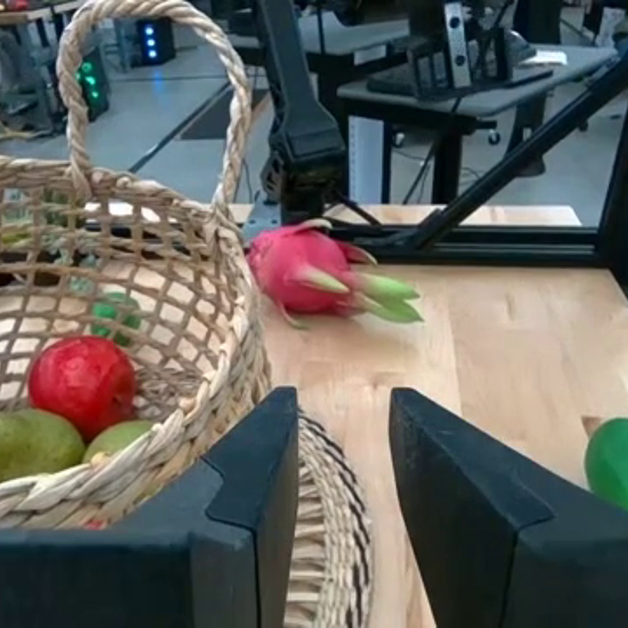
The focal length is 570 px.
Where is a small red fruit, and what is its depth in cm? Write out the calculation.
Location: (81, 374)
Edge pixels: (40, 354), (132, 412)
Size in pixels = sqrt((132 - 40)^2 + (412 - 354)^2) = 109 px
Actual size: about 8.1 cm
Depth = focal length * actual size / size in pixels = 570 * 8.1 / 109 = 42.4 cm
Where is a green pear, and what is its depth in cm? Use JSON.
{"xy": [20, 443], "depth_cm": 34.8}
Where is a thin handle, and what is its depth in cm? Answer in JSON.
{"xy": [81, 164], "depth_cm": 36.5}
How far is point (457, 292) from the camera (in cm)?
62.4
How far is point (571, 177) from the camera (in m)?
2.96
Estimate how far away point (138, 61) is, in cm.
512.3
